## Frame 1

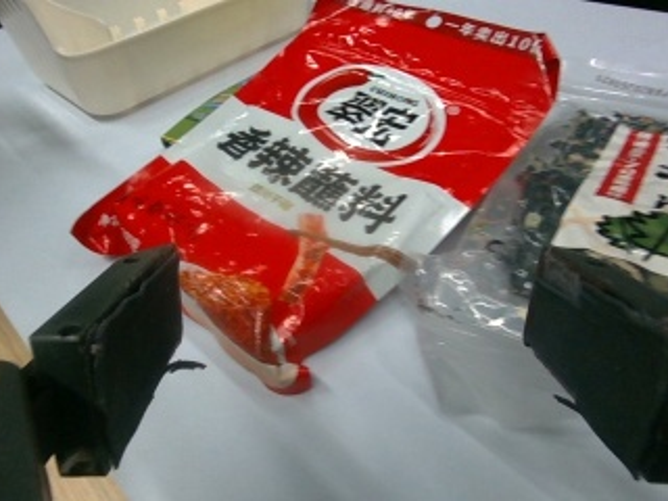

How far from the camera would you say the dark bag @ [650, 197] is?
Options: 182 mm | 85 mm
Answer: 182 mm
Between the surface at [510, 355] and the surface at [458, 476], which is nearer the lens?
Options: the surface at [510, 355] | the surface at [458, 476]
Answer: the surface at [458, 476]
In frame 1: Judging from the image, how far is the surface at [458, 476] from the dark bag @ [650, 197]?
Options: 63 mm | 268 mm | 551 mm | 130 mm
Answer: 130 mm
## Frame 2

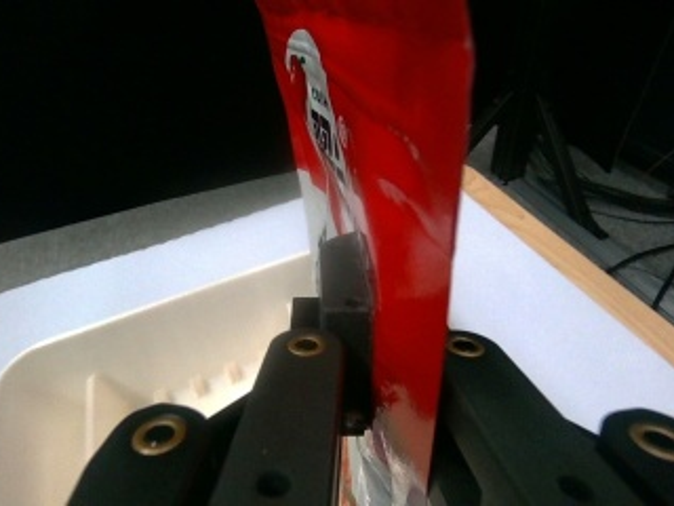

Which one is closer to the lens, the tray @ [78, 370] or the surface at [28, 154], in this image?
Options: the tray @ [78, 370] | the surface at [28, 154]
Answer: the tray @ [78, 370]
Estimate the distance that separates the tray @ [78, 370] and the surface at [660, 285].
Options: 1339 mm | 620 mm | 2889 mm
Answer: 1339 mm
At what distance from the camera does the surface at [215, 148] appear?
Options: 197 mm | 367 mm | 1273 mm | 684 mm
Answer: 1273 mm
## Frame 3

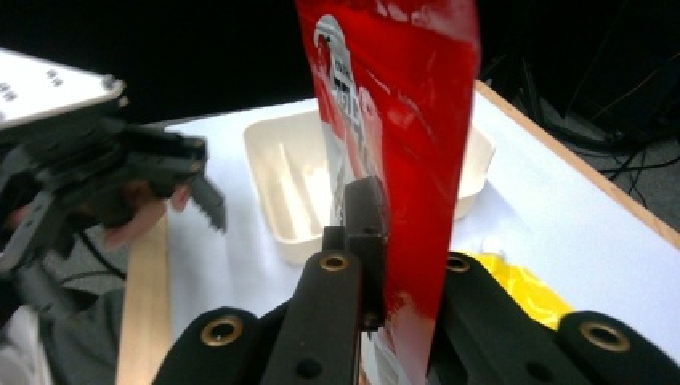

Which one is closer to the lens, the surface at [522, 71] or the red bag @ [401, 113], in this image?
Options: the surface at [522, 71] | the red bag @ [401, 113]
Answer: the red bag @ [401, 113]
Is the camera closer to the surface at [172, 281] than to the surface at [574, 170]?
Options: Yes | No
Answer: Yes
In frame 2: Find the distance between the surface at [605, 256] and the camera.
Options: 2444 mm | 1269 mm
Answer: 1269 mm
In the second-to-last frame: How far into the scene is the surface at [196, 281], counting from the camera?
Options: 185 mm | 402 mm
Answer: 402 mm
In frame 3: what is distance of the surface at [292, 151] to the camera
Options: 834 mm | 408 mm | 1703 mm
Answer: 408 mm
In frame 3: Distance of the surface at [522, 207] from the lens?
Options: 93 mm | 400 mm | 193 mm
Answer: 400 mm
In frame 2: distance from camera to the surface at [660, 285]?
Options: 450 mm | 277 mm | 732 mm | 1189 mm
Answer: 1189 mm
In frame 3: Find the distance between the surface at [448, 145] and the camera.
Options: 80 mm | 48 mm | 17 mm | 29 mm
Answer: 48 mm
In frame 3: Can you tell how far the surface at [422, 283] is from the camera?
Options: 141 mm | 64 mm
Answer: 64 mm
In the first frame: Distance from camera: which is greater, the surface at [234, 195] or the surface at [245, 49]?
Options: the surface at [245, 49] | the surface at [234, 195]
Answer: the surface at [245, 49]
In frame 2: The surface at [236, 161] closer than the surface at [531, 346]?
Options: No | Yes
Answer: No
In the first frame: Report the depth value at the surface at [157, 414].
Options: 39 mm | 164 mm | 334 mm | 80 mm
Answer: 164 mm
